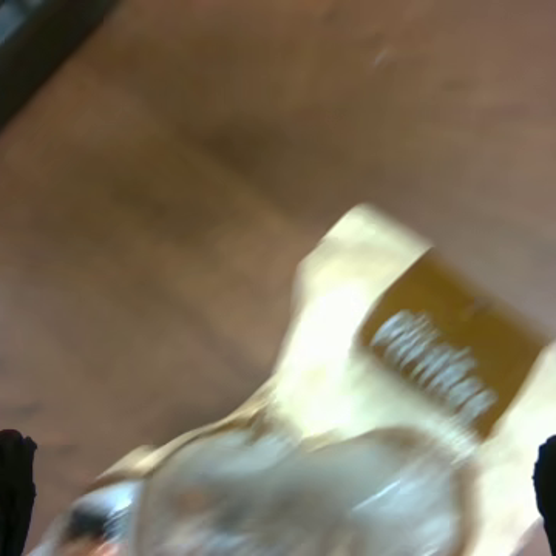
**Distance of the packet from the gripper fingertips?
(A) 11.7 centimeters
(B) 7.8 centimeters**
A

